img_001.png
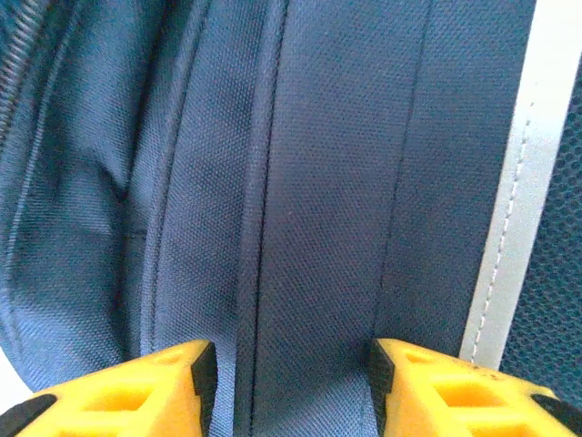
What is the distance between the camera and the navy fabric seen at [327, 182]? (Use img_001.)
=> Roughly 3.2 inches.
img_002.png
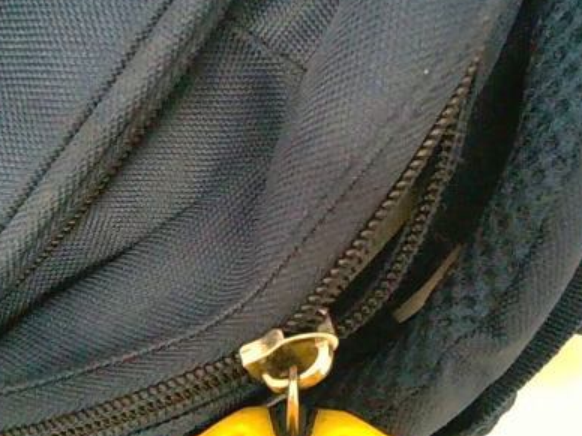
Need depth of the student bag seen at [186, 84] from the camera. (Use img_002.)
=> About 3.4 inches from the camera.
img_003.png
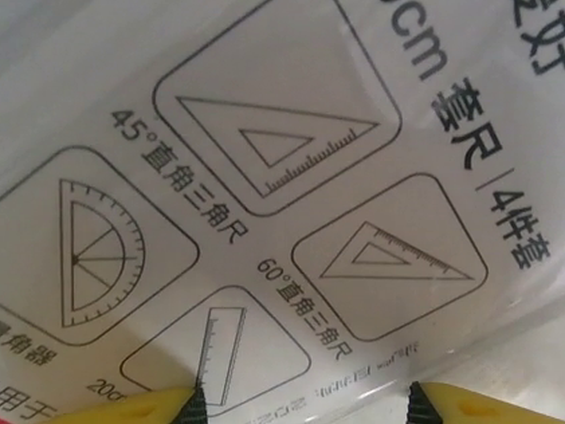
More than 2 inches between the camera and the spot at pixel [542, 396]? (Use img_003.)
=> Yep.
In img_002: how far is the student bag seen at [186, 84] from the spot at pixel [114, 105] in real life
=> 0.5 inches or so.
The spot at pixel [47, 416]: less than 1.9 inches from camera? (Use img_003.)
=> Nope.
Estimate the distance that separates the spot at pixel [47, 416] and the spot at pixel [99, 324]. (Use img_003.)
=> They're about 0.9 inches apart.
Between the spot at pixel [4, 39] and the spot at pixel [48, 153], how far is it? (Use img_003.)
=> Straight line: 0.6 inches.
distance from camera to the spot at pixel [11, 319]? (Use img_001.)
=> About 3.8 inches from the camera.
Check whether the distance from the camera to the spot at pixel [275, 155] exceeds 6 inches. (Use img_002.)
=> Nope.
